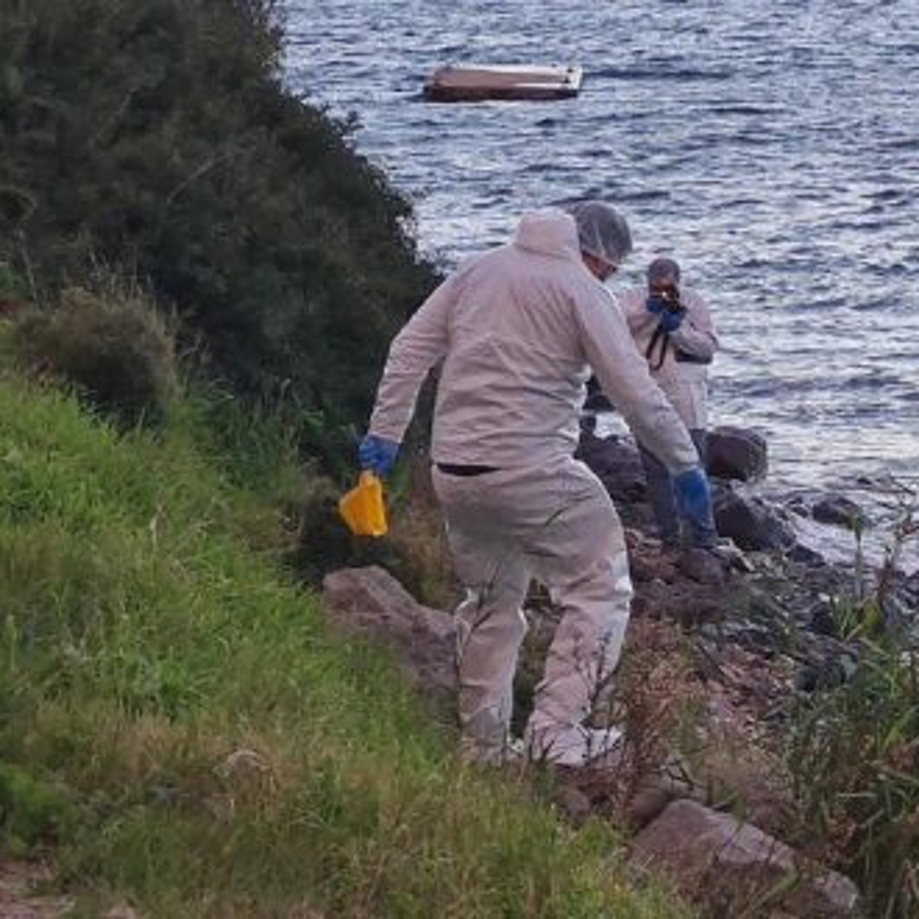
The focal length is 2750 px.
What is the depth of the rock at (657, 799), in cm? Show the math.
Opposite edges: (627, 824), (685, 784)
Physical size ≈ 21.9 cm
Size in pixels = sqrt((685 - 627)^2 + (824 - 784)^2) = 70 px
Distance from the camera = focal length * physical size / size in pixels = 2750 * 21.9 / 70 = 860.4 cm
